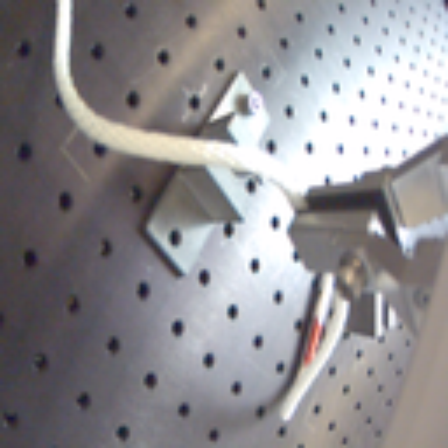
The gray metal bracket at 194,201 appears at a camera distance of nineteen centimetres.
